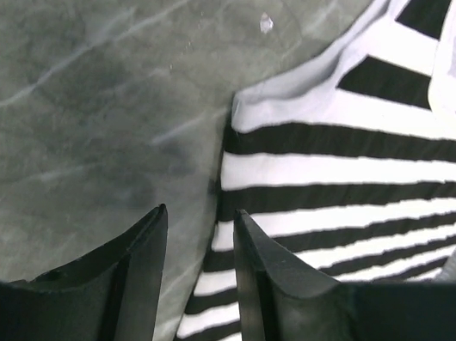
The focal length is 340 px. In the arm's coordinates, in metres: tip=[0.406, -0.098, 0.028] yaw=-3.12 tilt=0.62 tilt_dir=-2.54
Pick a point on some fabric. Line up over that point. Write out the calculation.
Fabric: pixel (345, 161)
Spot straight below the gripper: (183, 197)
Error right in the picture ≈ 0.109 m
Error up in the picture ≈ -0.007 m (as if seen from straight overhead; perspective puts the point's pixel above the landing spot)
Picture right, in the arm's axes = (cos(yaw), sin(yaw)) = (cos(-3.12), sin(-3.12)) = (-1.000, -0.022)
Picture up, in the arm's axes = (-sin(yaw), cos(yaw)) = (0.022, -1.000)
Move = error right × picture right + error up × picture up = 0.109 × (-1.000, -0.022) + (-0.007) × (0.022, -1.000) = (-0.109, 0.005) m
Goal = tip + move = (0.406, -0.098) + (-0.109, 0.005) = (0.297, -0.093) m
Length of the move = √((-0.109)² + 0.005²) = 0.109 m
Lined up before moving (within 0.02 m)? 0.109 ≥ 0.02, so no
